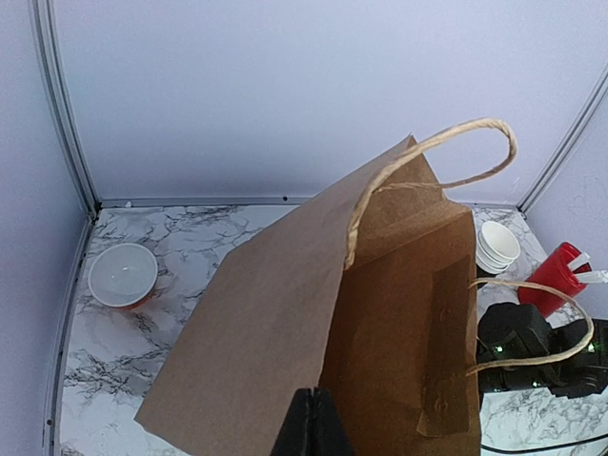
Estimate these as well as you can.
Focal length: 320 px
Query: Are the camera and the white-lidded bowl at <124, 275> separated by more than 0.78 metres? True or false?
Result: false
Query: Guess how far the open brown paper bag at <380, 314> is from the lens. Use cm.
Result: ~26.2 centimetres
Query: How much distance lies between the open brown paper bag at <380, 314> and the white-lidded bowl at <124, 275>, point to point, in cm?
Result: ~41.9 centimetres
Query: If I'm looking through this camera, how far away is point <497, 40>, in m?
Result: ~0.475 metres
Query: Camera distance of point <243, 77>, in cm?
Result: ~49.2 centimetres
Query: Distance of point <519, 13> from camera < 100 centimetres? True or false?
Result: true
